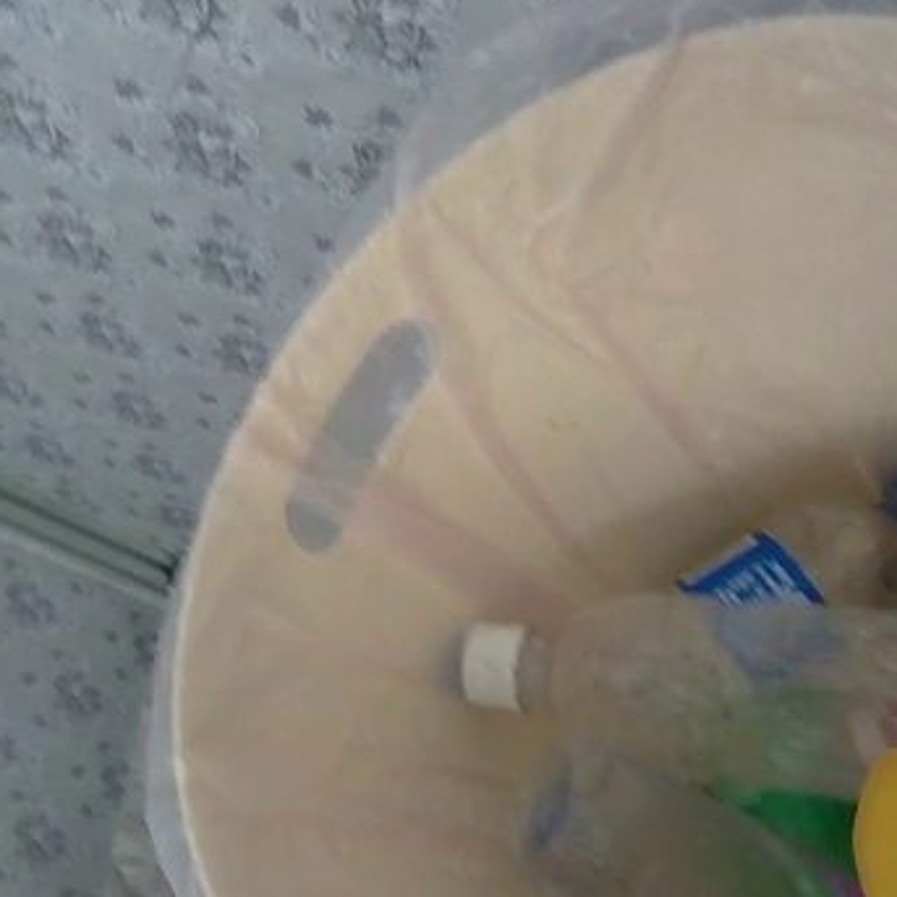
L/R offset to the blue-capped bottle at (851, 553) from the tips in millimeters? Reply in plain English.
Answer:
For the fingers to line up with the blue-capped bottle at (851, 553), the hand should shift 194 millimetres to the right.
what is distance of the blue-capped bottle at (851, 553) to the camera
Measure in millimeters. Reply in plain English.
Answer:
The distance between the lens and the blue-capped bottle at (851, 553) is 390 millimetres.
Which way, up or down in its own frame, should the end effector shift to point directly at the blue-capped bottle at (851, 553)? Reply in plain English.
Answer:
For pointing at the blue-capped bottle at (851, 553), the required vertical shift in the gripper's frame is down.
